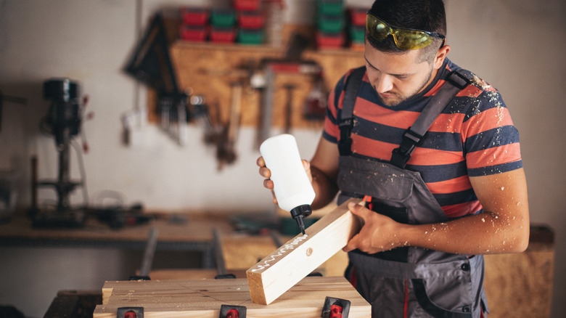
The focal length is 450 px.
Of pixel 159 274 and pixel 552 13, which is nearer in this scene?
pixel 159 274

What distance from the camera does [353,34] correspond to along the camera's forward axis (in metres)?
3.44

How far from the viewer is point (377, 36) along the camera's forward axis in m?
1.20

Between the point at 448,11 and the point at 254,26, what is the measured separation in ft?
5.18

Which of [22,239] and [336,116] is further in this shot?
[22,239]

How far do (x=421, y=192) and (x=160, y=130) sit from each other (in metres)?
2.69

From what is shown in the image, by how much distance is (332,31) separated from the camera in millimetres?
3430

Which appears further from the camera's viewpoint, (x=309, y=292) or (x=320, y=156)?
(x=320, y=156)

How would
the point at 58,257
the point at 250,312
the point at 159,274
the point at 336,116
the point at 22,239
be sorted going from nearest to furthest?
the point at 250,312
the point at 336,116
the point at 159,274
the point at 22,239
the point at 58,257

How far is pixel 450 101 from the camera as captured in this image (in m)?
1.28

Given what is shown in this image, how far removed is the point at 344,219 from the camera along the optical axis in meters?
1.25

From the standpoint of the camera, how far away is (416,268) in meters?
1.33

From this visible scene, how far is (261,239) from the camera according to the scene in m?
3.12

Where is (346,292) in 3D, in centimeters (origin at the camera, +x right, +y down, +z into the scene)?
(16, 33, 112)

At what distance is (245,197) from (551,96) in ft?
8.77

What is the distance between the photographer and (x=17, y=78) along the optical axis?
3.46 meters

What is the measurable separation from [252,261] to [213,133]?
1116 millimetres

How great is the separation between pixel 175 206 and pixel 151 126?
681mm

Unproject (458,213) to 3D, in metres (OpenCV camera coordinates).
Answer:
(0.53, 0.17, 1.35)

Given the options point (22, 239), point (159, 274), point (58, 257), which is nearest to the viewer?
point (159, 274)

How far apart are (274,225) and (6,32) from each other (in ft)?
8.26

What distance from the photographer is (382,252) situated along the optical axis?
1.38 m

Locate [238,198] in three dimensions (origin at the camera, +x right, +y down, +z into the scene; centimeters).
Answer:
(-37, 33, 375)
